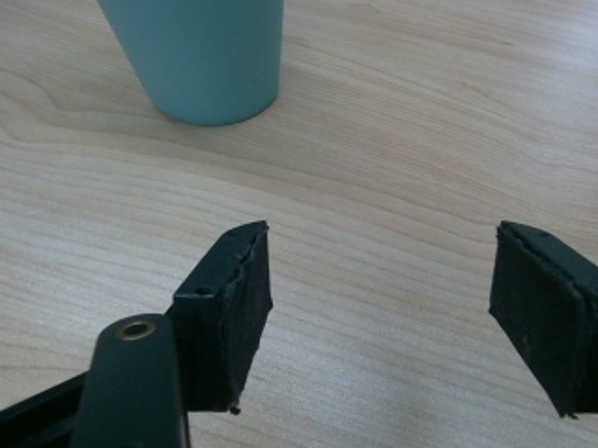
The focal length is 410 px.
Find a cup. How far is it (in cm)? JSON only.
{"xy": [200, 43], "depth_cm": 16.2}
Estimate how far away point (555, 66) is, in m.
0.256
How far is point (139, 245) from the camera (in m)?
0.161
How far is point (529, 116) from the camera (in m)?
0.225
